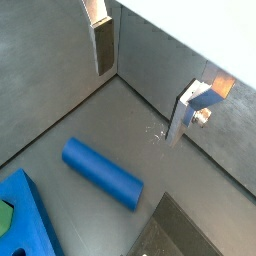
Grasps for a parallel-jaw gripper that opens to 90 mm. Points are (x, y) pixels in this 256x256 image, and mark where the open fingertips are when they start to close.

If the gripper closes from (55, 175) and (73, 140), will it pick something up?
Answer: No

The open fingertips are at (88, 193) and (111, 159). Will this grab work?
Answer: Yes

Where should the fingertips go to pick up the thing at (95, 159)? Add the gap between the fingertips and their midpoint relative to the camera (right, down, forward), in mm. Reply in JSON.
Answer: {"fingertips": [[80, 192], [119, 163]], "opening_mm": 82, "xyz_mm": [-44, 66, 288]}

